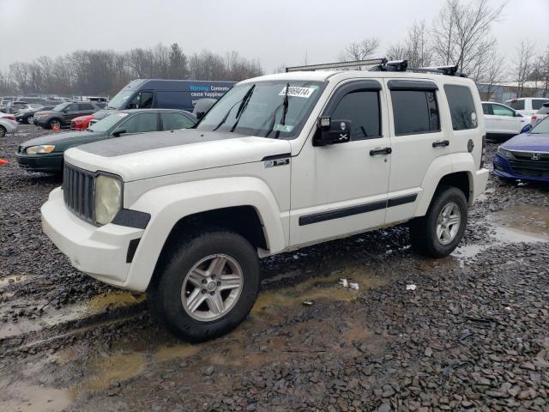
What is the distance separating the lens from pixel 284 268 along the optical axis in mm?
4812

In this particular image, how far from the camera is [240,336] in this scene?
3.45 m

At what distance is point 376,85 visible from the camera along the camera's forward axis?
13.6 ft

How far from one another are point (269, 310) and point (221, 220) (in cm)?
101

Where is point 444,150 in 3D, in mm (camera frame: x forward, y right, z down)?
(4750, 1897, -616)

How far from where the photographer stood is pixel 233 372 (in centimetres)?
299

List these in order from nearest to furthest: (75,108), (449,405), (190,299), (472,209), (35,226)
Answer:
(449,405) → (190,299) → (35,226) → (472,209) → (75,108)

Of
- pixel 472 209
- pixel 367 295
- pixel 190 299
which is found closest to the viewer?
pixel 190 299

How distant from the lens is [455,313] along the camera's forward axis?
12.5 feet

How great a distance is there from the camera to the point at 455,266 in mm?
4938

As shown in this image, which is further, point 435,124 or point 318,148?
point 435,124

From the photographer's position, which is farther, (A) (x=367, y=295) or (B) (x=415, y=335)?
(A) (x=367, y=295)

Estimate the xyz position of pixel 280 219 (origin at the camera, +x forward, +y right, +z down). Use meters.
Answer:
(3.53, 0.05, 0.11)

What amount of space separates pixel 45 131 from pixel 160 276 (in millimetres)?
24273

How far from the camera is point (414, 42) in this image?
2838cm

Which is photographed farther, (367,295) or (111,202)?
(367,295)

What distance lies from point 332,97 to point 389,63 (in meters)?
1.05

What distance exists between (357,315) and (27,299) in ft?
9.99

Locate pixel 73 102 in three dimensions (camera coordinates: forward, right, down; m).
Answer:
(25.91, -12.22, -6.28)

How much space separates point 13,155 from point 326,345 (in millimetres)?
13819

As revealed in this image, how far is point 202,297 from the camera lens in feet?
10.8

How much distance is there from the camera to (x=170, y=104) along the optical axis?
1605 cm

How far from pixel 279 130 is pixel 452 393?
2.38m
